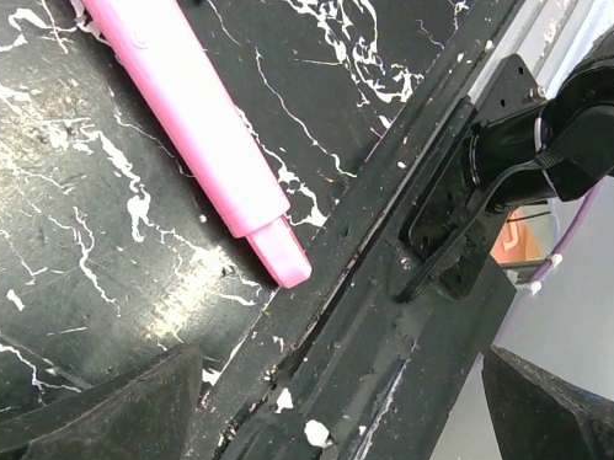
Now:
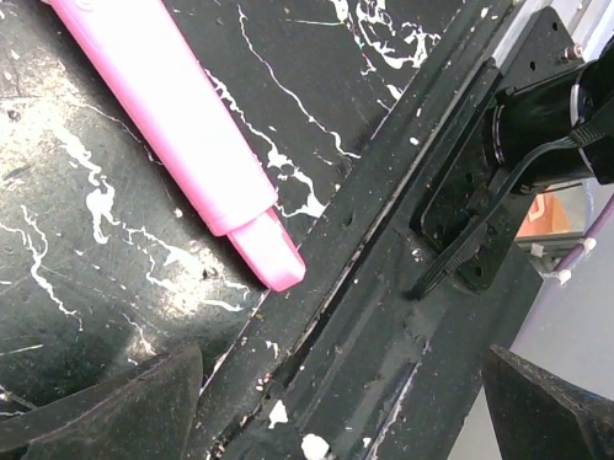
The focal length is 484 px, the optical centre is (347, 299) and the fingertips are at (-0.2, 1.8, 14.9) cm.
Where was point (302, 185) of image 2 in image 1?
[306, 198]
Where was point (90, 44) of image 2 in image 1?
[140, 74]
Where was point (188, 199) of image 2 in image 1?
[213, 205]
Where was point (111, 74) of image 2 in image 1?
[157, 99]
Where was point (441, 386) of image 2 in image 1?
[427, 382]
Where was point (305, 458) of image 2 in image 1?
[308, 441]
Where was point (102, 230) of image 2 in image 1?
[139, 230]
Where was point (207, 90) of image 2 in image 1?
[233, 114]
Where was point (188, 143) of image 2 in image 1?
[218, 156]
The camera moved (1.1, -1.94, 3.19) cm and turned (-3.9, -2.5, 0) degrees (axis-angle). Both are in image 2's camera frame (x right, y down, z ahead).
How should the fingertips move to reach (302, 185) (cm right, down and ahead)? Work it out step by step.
Same point in image 1: (306, 198)
Lens distortion: small
Without the rotation = (306, 198) rotated by (3.9, 2.5, 0) degrees = (327, 163)
Parallax in x = 327 - 302 = 25 px
Pixels from centre = 327 - 347 = -20 px
Depth = (focal length * move right - pixels from centre * move ahead) / parallax = (484 * 1.1 - (-20) * 3.19) / 25 = (532.4 - (-63.8)) / 25 = 596.2 / 25 = 23.8 cm
Right of the camera = (x - centre x) * depth / focal length = (302 - 347) * 23.8 / 484 = -2.2 cm
Down from the camera = (y - centre y) * depth / focal length = (185 - 299) * 23.8 / 484 = -5.6 cm
From the fingertips = (right, down, depth) - fingertips = (-2.2, -5.6, 23.8) - (-0.2, 1.8, 14.9) = (-2.0, -7.4, 8.9) cm
Would the fingertips close on that exact spot? no
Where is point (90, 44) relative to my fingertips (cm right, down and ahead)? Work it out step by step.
Same point in image 1: (140, 74)
Lens distortion: small
Without the rotation = (140, 74) rotated by (3.9, 2.5, 0) degrees = (158, 37)
Parallax in x = 158 - 90 = 68 px
Pixels from centre = 158 - 347 = -189 px
Depth = (focal length * move right - pixels from centre * move ahead) / parallax = (484 * 1.1 - (-189) * 3.19) / 68 = (532.4 - (-602.91)) / 68 = 1135.31 / 68 = 16.7 cm
Right of the camera ≈ -9.0 cm
Down from the camera ≈ -8.9 cm
From the fingertips = (right, down, depth) - fingertips = (-9.0, -8.9, 16.7) - (-0.2, 1.8, 14.9) = (-8.8, -10.7, 1.8) cm
Would the fingertips close on that exact spot? no
